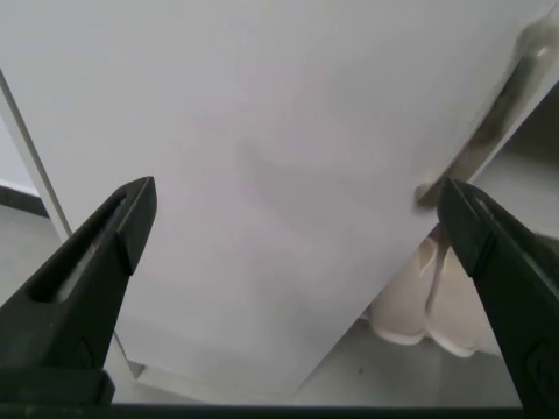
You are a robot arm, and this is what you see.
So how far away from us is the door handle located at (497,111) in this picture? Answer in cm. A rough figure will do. 16cm.
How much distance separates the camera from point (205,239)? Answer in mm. It's about 250mm away.
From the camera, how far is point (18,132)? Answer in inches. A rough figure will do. Depth: 8in.
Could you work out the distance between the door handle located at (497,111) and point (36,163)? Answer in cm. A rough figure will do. It comes to 25cm.
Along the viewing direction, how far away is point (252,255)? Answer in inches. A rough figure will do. I'd say 10in.
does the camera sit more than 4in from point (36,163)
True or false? true
